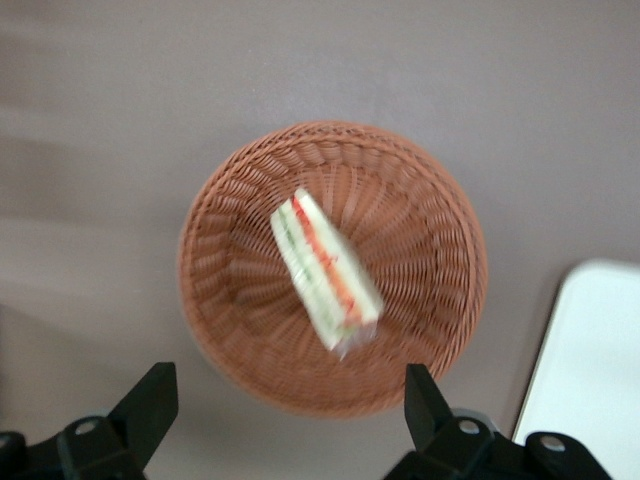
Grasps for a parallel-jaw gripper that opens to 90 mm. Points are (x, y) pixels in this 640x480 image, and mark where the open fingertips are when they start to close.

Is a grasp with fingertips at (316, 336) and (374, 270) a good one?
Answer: Yes

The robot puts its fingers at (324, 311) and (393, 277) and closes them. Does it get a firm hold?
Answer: No

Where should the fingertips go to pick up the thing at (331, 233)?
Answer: [[303, 312], [368, 273]]

